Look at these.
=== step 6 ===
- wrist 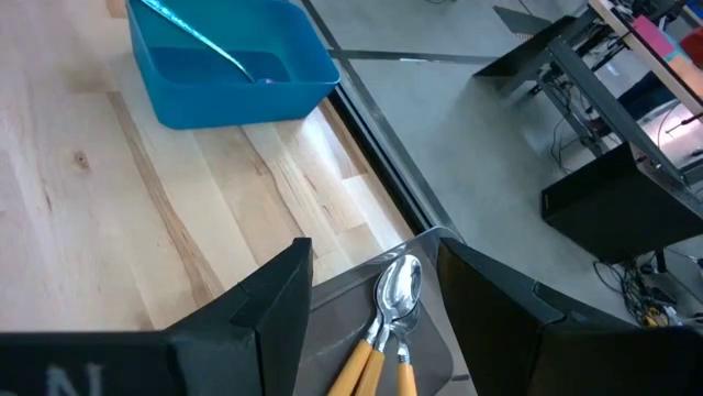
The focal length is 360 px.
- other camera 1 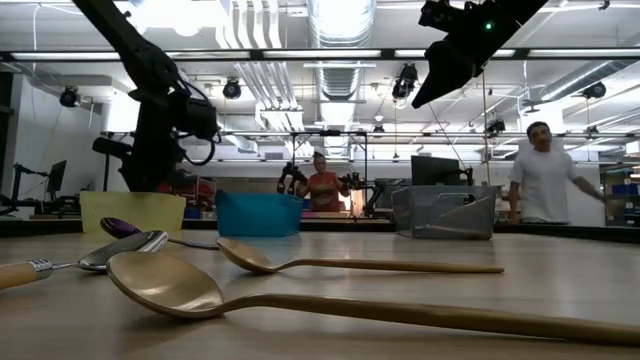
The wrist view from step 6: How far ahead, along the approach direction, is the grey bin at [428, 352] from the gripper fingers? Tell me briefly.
16.9cm or so.
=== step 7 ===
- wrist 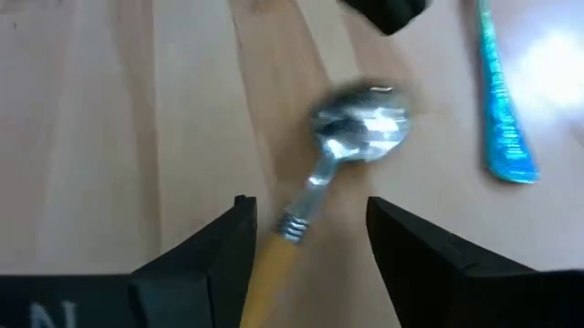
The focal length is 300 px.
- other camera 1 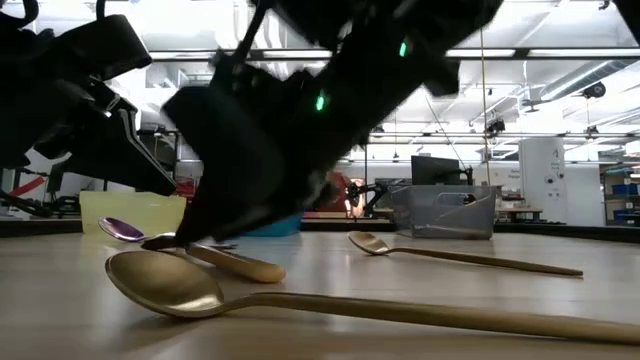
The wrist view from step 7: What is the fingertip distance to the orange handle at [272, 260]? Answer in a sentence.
The gap is 2.5cm.
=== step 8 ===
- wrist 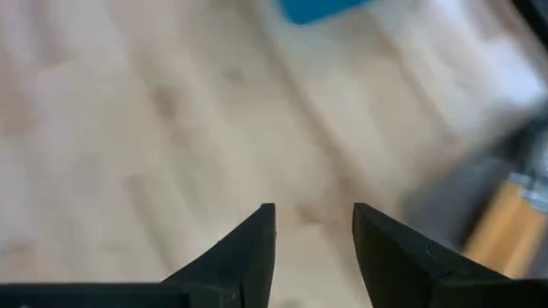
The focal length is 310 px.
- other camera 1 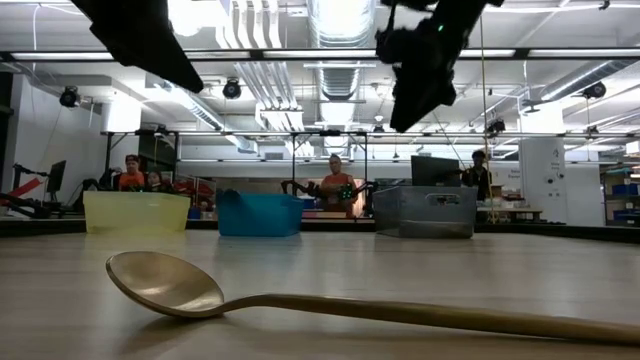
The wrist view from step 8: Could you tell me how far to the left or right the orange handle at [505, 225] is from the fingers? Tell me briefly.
About 15.6cm to the right, I think.
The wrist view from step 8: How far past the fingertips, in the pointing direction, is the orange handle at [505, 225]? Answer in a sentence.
The orange handle at [505, 225] is 11.0cm ahead.
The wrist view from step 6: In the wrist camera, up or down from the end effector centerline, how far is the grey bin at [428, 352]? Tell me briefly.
Roughly 20.4cm down.
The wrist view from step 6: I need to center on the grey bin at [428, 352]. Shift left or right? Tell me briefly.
Right, as far as I can tell.
